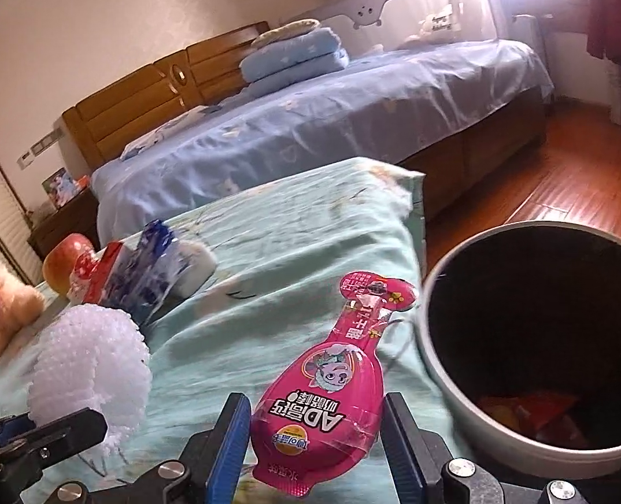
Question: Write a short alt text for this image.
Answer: Gripper at a pink package beside an open bin in a bedroom.

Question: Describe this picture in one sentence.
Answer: A gripper's dark jaws are on either side of a shiny pink package on a pale green cloth, with an open bin to the right and a bed with blue bedding behind.

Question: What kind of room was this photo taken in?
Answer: It was taken in a bedroom with a wooden bed and a reddish-brown wooden floor.

Question: Estimate the true distance between the spot at 547,299 and the spot at 569,66.
Answer: 241.0 cm

Question: how far is the trash bin at 559,434 from the spot at 273,104 in real life
Answer: 80.1 cm

